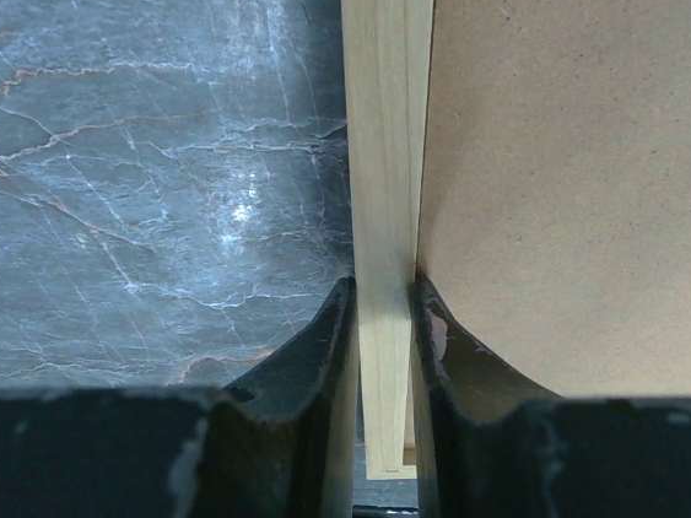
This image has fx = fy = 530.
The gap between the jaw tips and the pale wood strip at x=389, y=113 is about 57 millimetres.
